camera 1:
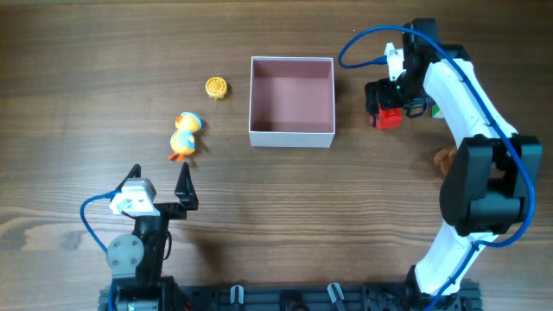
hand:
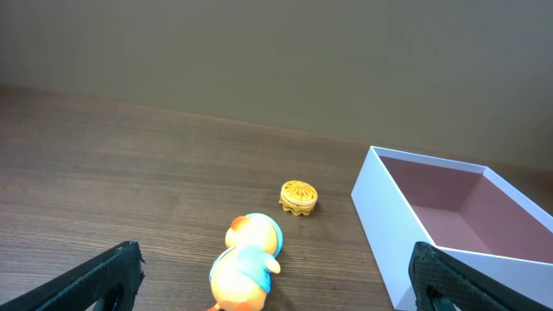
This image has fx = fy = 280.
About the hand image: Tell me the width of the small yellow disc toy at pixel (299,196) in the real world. 0.049 m
